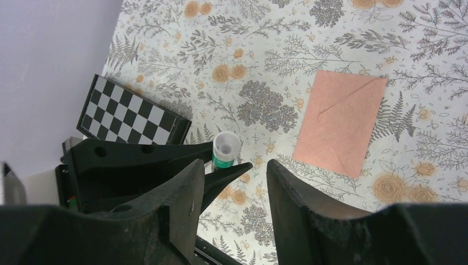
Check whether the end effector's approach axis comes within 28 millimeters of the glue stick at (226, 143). Yes
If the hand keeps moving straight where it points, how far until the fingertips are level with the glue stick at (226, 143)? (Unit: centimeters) Close to 2.6 centimeters.
